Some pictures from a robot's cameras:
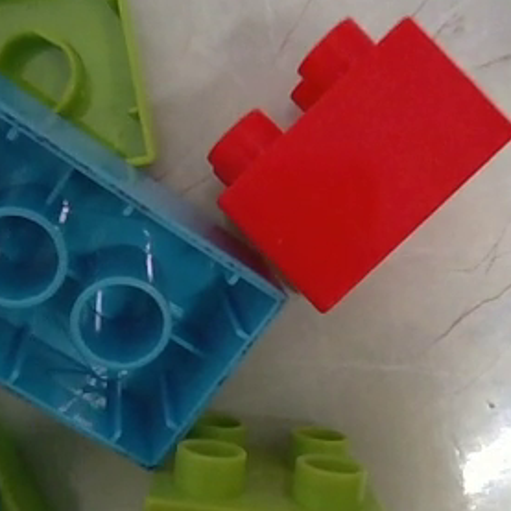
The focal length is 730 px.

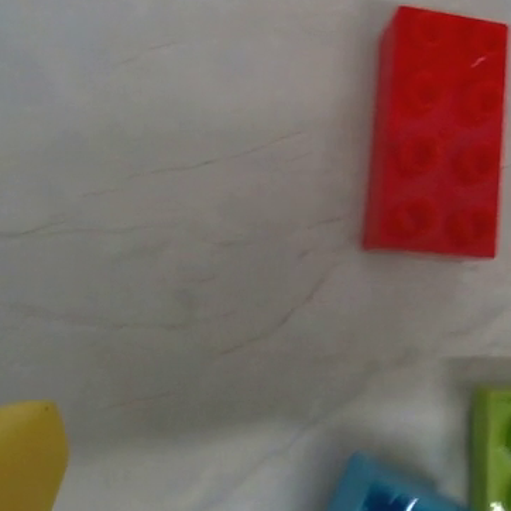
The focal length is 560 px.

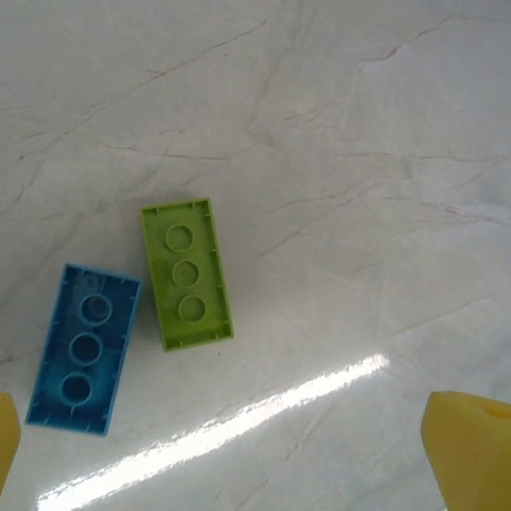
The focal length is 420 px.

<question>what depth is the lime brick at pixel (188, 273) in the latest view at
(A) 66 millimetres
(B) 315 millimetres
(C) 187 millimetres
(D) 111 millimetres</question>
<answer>C</answer>
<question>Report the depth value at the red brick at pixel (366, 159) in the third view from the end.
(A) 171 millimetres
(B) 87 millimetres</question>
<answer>B</answer>
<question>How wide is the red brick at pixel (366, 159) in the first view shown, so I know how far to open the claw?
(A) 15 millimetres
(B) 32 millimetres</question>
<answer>B</answer>
